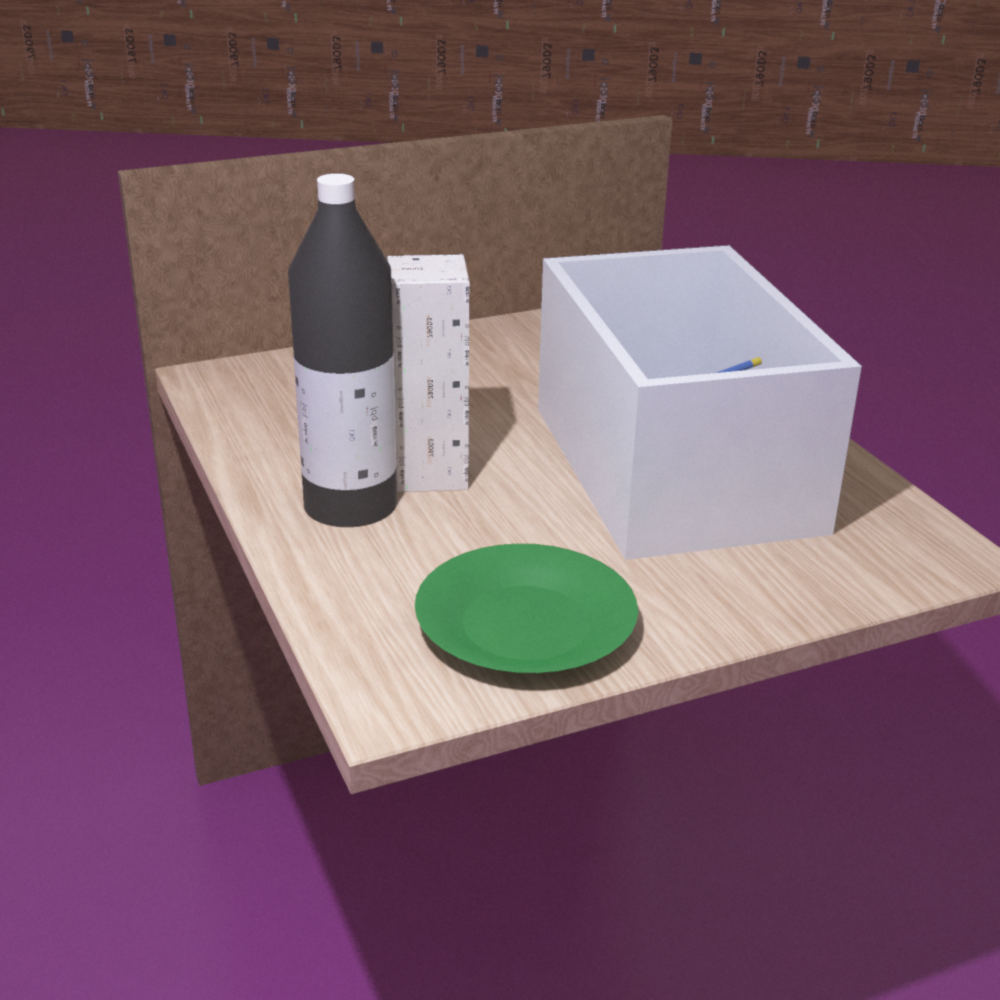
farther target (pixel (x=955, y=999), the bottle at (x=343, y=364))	Pixel (x=955, y=999)
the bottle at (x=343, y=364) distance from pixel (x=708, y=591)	0.37 m
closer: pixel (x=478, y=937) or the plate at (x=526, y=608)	The plate at (x=526, y=608)
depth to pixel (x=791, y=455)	1.18 m
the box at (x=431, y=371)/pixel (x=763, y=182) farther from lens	Pixel (x=763, y=182)
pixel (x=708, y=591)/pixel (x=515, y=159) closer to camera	Pixel (x=708, y=591)
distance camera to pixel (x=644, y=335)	1.42 m
